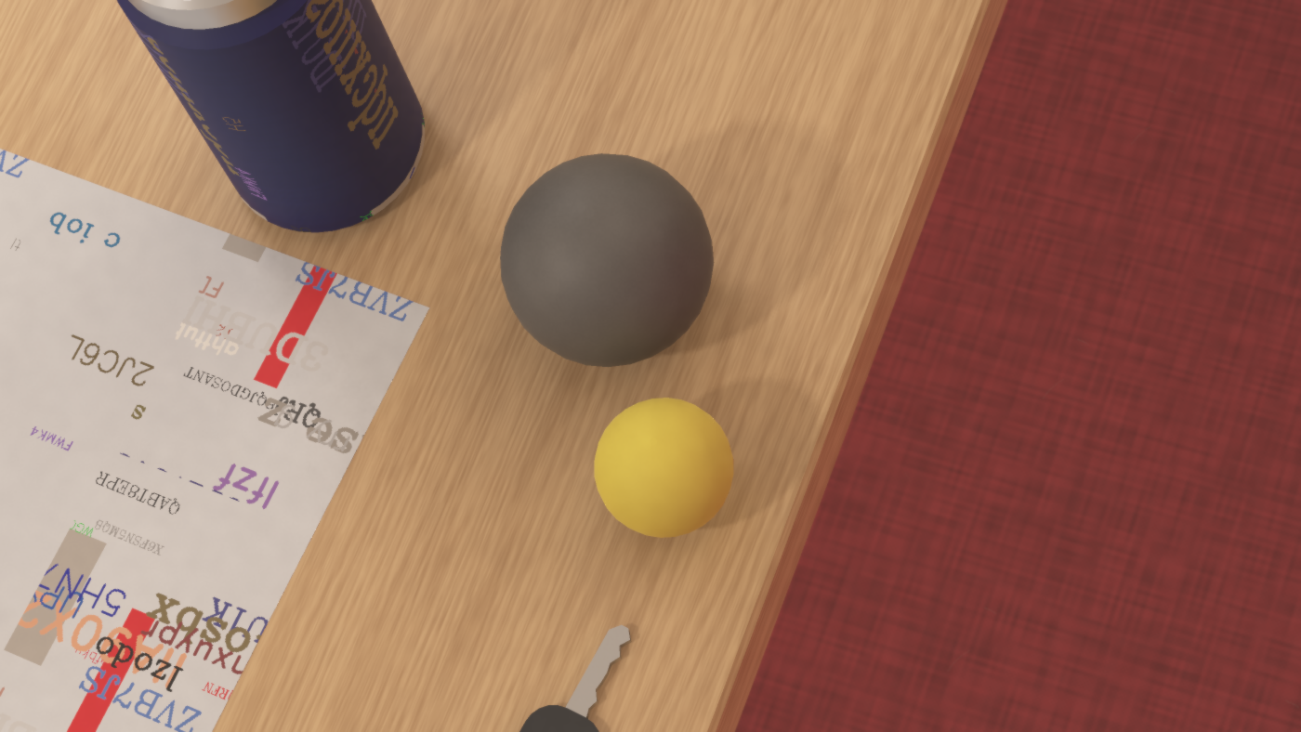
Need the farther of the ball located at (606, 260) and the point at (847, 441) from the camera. That's the point at (847, 441).
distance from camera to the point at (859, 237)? Roughly 904 millimetres.
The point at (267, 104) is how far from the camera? 848 millimetres.
